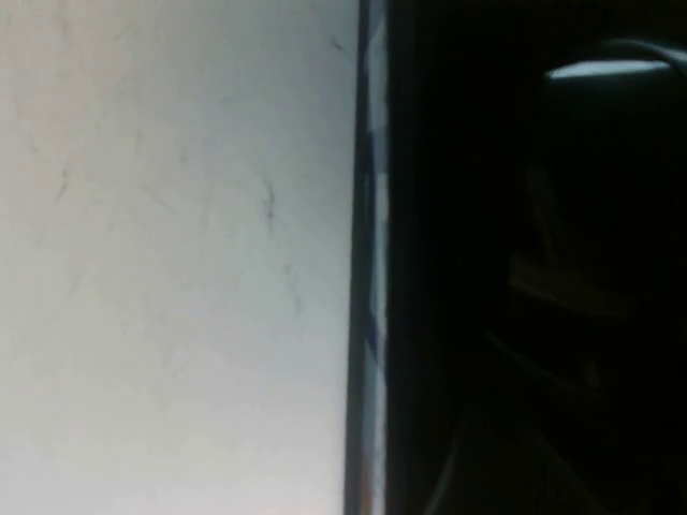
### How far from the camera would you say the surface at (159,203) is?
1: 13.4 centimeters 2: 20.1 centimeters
1: 13.4 centimeters

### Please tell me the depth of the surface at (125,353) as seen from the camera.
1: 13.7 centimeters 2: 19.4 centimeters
1: 13.7 centimeters

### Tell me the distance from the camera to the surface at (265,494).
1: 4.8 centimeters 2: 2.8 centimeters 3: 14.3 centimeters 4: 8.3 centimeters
3: 14.3 centimeters

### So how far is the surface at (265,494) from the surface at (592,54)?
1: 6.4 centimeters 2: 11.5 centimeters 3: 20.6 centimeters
2: 11.5 centimeters

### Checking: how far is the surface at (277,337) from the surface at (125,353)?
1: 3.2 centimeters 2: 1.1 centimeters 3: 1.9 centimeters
1: 3.2 centimeters

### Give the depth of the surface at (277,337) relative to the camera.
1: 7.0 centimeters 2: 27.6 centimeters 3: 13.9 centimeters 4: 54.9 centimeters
3: 13.9 centimeters

